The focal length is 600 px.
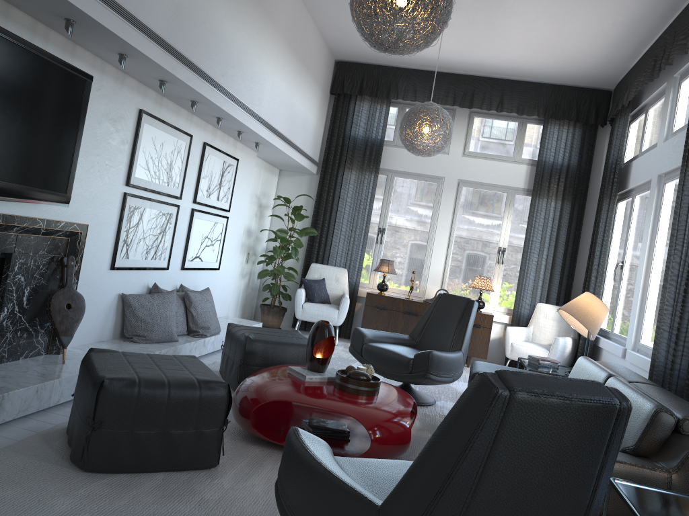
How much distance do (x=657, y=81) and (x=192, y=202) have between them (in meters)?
4.28

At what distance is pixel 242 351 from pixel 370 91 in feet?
13.8

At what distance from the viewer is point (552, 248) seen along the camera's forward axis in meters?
6.67

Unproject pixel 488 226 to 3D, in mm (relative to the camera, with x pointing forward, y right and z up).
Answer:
(6959, 1684, 86)

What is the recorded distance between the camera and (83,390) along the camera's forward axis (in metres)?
2.44

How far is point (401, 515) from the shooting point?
134cm

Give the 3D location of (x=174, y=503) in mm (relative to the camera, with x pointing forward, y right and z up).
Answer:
(2181, -621, -987)

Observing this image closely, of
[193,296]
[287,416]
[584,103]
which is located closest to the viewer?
[287,416]

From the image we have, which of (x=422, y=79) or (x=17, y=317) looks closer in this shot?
(x=17, y=317)

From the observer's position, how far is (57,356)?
3386 mm

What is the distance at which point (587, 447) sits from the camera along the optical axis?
51.1 inches

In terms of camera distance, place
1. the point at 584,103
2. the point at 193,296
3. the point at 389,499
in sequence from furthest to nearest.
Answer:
the point at 584,103 → the point at 193,296 → the point at 389,499

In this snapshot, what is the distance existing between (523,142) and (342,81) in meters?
2.26

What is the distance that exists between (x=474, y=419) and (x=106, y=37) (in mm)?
2724

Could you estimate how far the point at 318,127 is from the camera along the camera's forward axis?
7.04 metres

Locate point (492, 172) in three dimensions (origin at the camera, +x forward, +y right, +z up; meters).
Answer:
(6.97, 1.73, 0.72)

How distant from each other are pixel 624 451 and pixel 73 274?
2.91 m

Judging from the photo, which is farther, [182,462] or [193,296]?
[193,296]

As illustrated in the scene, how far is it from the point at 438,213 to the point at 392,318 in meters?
1.39

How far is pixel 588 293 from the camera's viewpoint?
4.28 meters

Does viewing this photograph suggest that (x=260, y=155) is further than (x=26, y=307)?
Yes

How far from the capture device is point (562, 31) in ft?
17.7

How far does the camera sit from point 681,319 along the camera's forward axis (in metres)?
3.65
